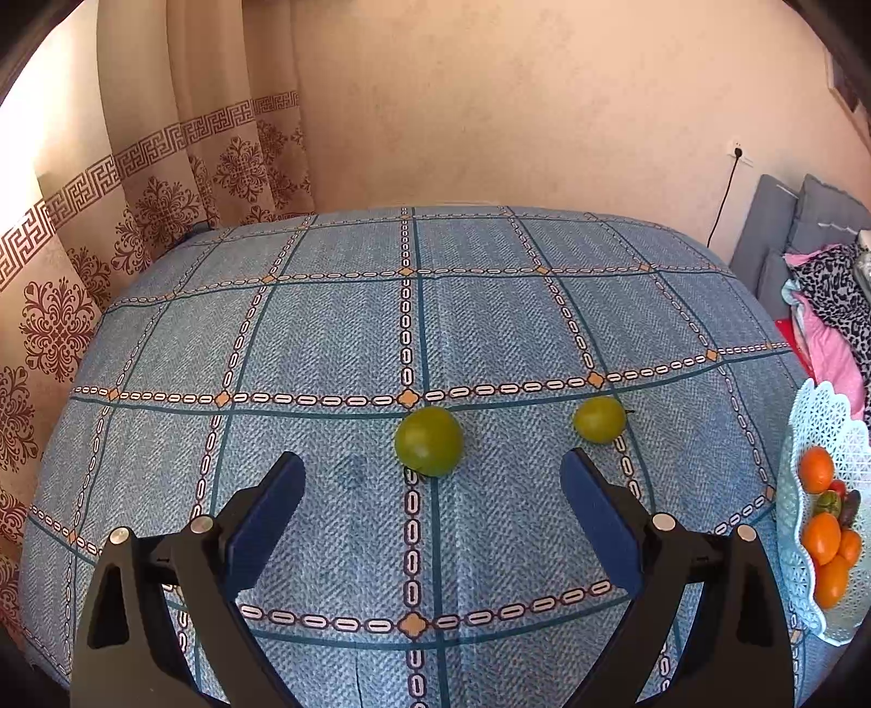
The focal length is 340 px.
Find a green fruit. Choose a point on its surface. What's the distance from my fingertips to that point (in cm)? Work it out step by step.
Where the fingertips would meet: pixel (431, 446), depth ≈ 13.1 cm
Green fruit: pixel (428, 441), depth ≈ 15.6 cm
Forward = object depth - fingertip depth = 15.6 - 13.1 = 2.5 cm
Right of the fingertips ≈ -0.2 cm
Down from the fingertips ≈ 0.4 cm
Total distance = √(forward² + right² + down²) = √(2.5² + (-0.2)² + 0.4²) = 2.5 cm
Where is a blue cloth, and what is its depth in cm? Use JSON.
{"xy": [464, 589], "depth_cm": 13.1}
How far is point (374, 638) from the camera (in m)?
0.11
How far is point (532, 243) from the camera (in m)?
0.34
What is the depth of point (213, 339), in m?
0.23
